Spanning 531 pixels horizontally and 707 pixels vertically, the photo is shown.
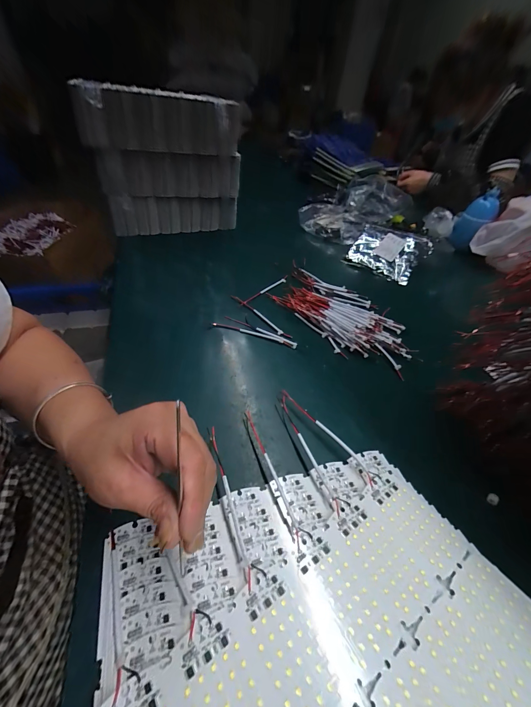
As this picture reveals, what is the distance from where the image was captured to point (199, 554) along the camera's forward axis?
0.241 meters

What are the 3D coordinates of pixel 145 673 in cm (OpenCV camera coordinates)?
(-8.0, 21.3, 18.3)

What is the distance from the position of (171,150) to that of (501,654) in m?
0.781

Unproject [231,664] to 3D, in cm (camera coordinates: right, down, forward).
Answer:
(-2.3, 21.2, 18.7)

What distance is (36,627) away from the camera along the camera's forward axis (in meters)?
0.240

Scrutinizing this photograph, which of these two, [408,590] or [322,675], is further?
[408,590]

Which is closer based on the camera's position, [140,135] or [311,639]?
[311,639]

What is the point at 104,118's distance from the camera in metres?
0.469

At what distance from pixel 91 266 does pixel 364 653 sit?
122.8 cm

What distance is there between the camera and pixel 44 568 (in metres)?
0.261

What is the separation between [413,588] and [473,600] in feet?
0.151

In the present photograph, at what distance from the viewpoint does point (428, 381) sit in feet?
1.342

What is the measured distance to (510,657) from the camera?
0.193 metres

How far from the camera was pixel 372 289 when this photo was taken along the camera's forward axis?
659 millimetres

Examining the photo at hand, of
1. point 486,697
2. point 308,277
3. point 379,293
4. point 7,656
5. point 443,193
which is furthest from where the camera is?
point 443,193

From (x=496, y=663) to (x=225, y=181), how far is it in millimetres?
780

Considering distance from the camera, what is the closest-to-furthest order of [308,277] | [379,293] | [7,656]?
[7,656] < [308,277] < [379,293]

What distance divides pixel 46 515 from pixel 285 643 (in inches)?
10.45

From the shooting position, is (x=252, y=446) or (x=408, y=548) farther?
(x=252, y=446)

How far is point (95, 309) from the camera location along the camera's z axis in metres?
1.020

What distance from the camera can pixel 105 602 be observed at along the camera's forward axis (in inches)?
8.50

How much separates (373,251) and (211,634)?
2.340 feet

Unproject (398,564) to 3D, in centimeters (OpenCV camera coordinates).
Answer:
(11.3, 18.1, 23.4)
